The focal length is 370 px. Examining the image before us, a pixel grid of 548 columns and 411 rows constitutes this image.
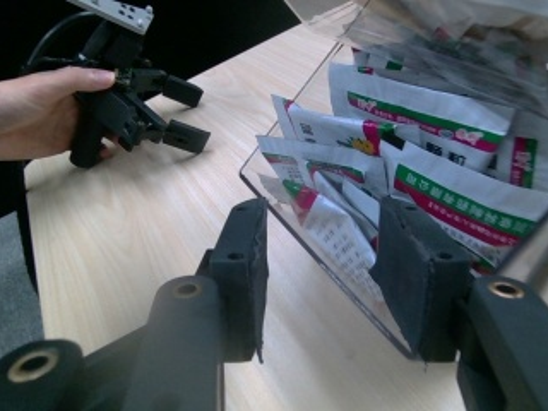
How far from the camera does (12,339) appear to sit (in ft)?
3.788

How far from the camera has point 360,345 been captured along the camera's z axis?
7.74 inches

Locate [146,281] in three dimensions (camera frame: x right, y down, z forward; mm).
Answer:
(-90, 54, 267)

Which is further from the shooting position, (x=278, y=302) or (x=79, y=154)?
(x=79, y=154)

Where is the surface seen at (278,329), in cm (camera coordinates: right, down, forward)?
(0.3, 7.2, 21.6)

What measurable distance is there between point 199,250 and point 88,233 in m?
0.114

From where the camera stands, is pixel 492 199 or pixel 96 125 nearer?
pixel 492 199

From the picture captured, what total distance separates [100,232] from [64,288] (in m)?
0.055

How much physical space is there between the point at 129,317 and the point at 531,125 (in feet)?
0.805

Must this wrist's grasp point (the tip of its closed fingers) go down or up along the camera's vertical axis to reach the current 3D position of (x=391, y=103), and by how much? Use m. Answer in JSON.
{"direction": "up", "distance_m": 0.044}

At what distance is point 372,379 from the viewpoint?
183 millimetres

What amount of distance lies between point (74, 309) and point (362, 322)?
20.0 cm

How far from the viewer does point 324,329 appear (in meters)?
0.208

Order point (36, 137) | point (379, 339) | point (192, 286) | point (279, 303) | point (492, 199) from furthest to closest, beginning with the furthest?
point (36, 137) > point (279, 303) > point (379, 339) > point (492, 199) > point (192, 286)

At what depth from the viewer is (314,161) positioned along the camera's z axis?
16.7cm

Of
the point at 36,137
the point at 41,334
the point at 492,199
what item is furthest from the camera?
the point at 41,334

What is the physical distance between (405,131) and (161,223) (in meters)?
0.226

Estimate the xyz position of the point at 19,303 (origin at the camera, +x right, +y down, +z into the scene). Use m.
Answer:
(-0.834, 0.324, 1.254)

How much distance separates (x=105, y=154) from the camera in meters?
0.399

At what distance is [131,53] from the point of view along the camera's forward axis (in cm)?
34.0

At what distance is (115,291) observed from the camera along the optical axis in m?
0.268

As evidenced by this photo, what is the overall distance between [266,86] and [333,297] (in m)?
0.287

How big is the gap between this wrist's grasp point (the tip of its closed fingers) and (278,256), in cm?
14.3

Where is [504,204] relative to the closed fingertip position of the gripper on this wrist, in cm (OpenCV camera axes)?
(6.1, -0.7, 0.6)

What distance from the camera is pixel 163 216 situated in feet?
1.027

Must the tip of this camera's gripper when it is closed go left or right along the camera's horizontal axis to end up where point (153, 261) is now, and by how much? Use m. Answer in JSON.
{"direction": "left", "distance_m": 0.103}

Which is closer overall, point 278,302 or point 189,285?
point 189,285
